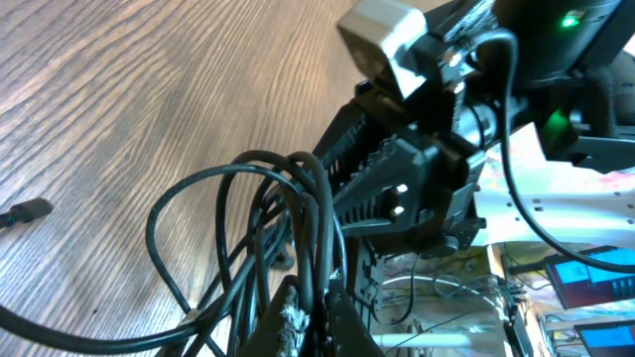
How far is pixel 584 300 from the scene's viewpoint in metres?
1.381

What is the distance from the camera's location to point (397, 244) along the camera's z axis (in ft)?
1.392

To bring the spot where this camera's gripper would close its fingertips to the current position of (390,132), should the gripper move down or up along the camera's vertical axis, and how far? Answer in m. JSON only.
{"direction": "up", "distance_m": 0.061}

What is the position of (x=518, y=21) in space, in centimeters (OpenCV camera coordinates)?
(10.7, -8.5, 17.1)

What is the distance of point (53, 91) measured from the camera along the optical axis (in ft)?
0.722

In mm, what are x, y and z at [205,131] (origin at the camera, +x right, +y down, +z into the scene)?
(-111, -47, 318)

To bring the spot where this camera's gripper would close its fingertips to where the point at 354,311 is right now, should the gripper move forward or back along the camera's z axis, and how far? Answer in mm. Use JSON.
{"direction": "back", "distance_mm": 24}

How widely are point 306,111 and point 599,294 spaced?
5.203 ft

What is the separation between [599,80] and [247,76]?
329 millimetres

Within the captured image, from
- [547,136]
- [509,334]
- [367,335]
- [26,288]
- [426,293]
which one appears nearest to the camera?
[367,335]

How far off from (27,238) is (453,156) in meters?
0.251

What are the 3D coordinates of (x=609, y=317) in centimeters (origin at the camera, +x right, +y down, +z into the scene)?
(163.3, 77.8, 179.1)

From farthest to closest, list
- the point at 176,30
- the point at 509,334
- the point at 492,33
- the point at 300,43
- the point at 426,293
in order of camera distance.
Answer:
1. the point at 426,293
2. the point at 509,334
3. the point at 300,43
4. the point at 176,30
5. the point at 492,33

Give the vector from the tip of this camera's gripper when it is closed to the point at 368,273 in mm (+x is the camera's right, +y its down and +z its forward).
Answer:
(68, 91, 332)

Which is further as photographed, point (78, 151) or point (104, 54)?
point (104, 54)

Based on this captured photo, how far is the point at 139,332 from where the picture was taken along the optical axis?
224 millimetres

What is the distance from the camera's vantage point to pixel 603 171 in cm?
22.2

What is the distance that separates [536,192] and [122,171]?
1.406ft

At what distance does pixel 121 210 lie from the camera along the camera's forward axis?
23.6cm

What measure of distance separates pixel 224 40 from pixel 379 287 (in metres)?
0.374

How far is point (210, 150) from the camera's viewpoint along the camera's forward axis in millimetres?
316

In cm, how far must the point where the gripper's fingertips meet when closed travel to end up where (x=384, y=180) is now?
9.2

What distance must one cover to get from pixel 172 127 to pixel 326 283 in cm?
25.2

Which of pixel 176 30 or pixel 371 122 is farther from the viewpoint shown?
pixel 176 30

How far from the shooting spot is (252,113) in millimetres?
378

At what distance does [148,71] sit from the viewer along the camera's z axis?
0.929 feet

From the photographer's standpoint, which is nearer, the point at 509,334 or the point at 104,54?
the point at 104,54
